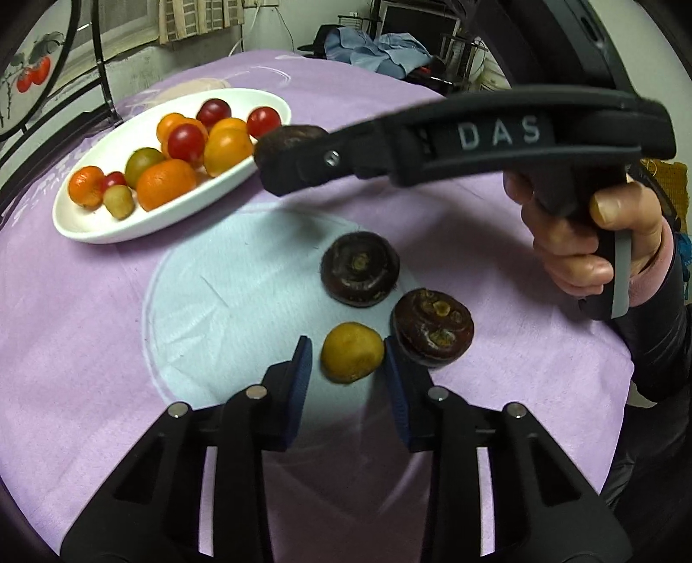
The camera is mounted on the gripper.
i need the depth for the small yellow fruit at (351, 358)
Report lengths in m. -> 0.108 meters
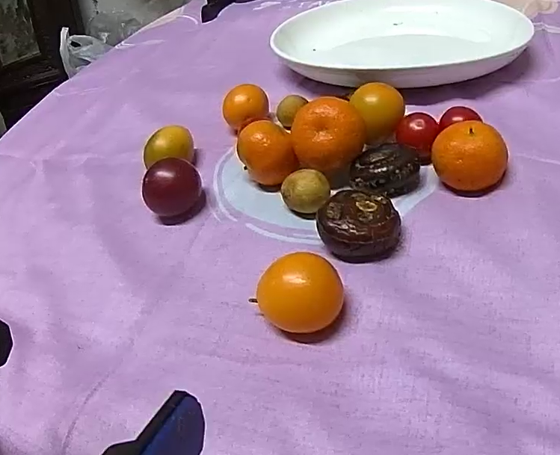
i need the depth for the lone orange at (299, 293)
Report lengths in m. -> 0.190 meters
